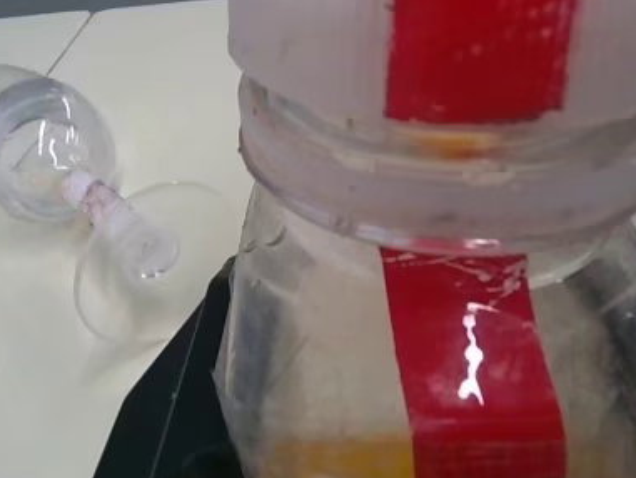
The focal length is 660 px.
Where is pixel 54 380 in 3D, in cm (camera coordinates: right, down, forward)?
(-9.9, 5.3, 25.7)

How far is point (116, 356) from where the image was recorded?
260mm

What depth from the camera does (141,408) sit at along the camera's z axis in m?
0.07

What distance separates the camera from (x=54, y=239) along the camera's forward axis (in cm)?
31.8

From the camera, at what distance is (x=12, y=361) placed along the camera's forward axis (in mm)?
266

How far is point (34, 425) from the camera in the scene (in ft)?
0.80

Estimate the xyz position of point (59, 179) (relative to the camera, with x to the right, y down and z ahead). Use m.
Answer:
(-0.114, -0.026, 0.297)

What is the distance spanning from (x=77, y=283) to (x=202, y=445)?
24.7 centimetres

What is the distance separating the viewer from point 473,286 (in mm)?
60

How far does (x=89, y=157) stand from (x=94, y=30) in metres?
0.26

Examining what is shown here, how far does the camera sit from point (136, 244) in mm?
268

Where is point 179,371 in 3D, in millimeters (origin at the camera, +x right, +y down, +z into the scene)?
(-14, 14, 69)

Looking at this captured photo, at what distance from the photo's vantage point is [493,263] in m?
0.06

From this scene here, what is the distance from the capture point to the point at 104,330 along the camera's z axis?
0.886 feet
